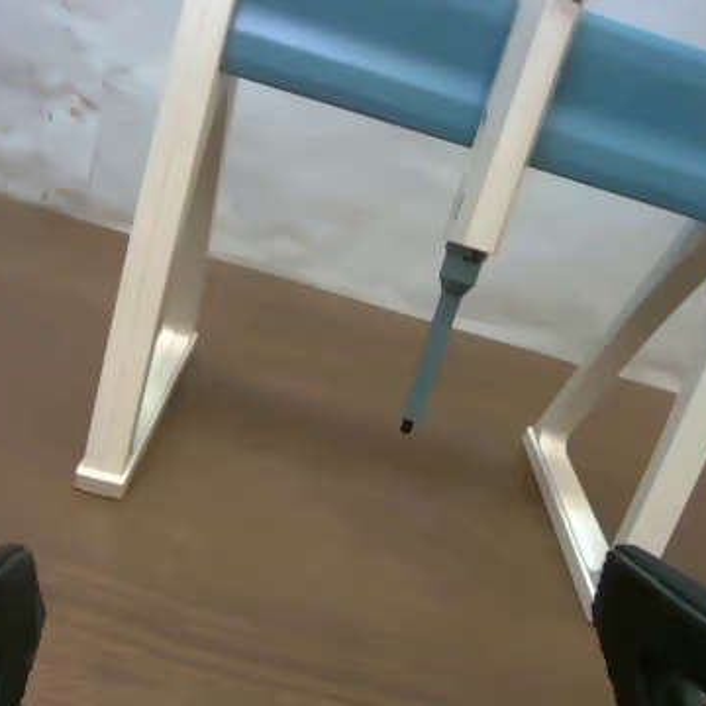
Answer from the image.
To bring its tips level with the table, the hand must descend 7.1 inches.
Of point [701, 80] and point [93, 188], point [93, 188] is lower.
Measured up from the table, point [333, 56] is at 8.9 inches.
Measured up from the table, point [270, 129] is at 5.0 inches.
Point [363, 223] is 2.8 inches above the table.
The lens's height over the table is 10.0 inches.
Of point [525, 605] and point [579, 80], point [525, 605] is lower.
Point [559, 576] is 0.0 inches above the table.
